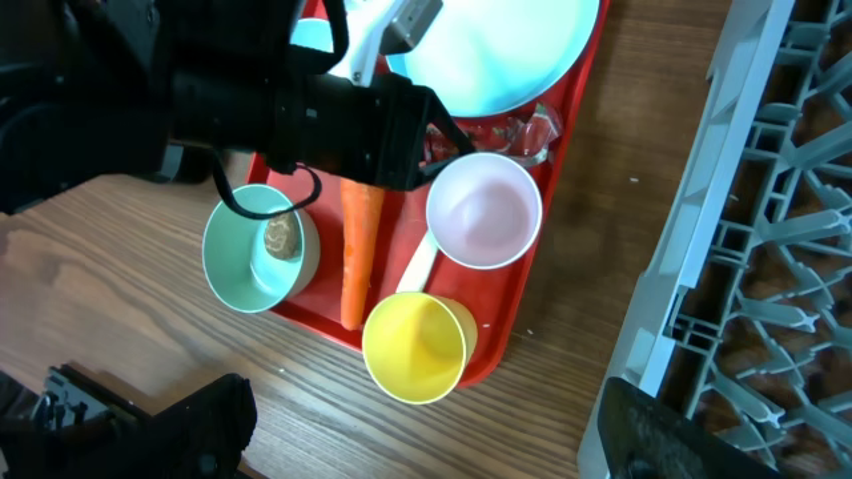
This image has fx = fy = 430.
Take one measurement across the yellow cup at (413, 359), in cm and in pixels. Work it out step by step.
Real size ≈ 7.9 cm
Opposite edges: (403, 400), (429, 296)
Size in the image = sqrt((429 - 403)^2 + (400 - 296)^2) = 107 px
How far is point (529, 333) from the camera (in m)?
0.35
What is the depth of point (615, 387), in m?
0.09
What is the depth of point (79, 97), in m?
0.15
